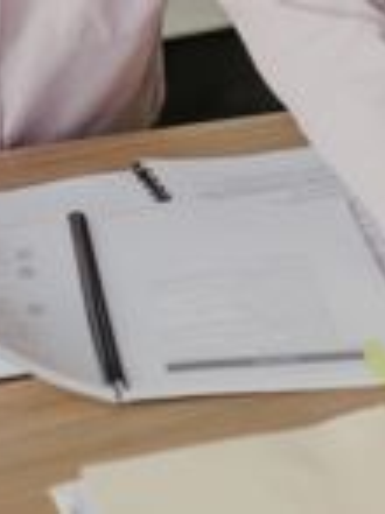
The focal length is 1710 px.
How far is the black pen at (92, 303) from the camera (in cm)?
112.1
